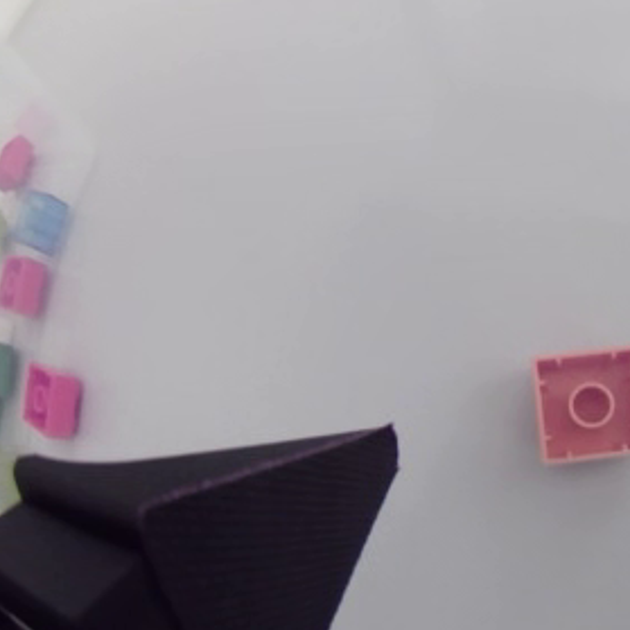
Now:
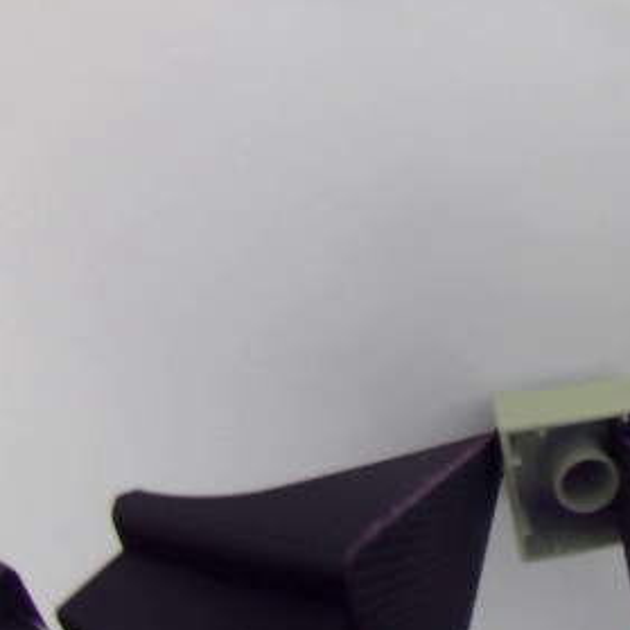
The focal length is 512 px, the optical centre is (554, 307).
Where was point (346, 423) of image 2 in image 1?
out of view
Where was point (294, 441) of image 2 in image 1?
[611, 473]
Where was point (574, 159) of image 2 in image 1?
out of view
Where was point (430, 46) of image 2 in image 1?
out of view
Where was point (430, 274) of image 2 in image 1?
out of view
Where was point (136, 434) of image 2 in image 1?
[457, 463]
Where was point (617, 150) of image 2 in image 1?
out of view
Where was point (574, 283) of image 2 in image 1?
out of view
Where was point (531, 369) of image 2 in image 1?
out of view
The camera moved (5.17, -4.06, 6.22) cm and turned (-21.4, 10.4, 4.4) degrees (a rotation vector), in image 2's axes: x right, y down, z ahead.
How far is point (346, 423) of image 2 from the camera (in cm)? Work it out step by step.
Same point in image 1: out of view, so can't triangulate
Depth by eye ≈ 10.9 cm
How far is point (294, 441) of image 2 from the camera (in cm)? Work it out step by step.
Same point in image 1: (611, 473)
Lens distortion: too large to triangulate
Depth by eye ≈ 10.8 cm
